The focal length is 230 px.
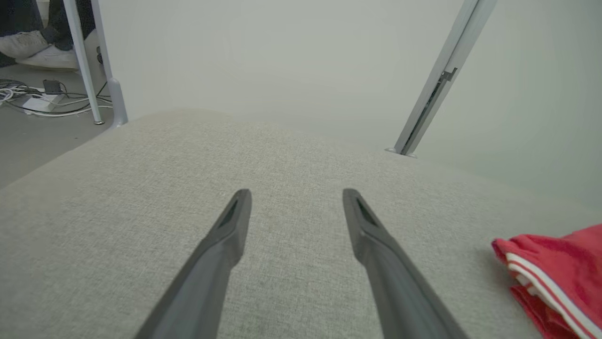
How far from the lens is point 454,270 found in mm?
204

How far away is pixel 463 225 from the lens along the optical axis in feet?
0.850

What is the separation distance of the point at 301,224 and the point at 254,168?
0.100 m

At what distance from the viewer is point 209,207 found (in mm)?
214

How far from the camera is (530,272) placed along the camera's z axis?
18.2 cm

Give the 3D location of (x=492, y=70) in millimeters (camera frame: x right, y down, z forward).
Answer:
(508, -291, 588)

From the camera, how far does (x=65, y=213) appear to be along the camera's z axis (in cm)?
18.6

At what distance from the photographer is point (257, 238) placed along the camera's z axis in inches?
7.67

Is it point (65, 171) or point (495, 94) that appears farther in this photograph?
point (495, 94)

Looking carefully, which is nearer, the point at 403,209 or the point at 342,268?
the point at 342,268

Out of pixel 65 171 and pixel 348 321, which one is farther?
pixel 65 171

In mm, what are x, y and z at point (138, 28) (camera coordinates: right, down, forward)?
(-484, -453, 659)

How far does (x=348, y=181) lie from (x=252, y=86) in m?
0.551

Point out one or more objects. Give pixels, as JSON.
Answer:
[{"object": "red garment", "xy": [559, 263]}]

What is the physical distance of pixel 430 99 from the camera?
66.9cm

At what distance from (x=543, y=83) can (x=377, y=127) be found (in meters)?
0.447

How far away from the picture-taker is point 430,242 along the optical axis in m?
0.227

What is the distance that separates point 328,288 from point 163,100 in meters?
0.865
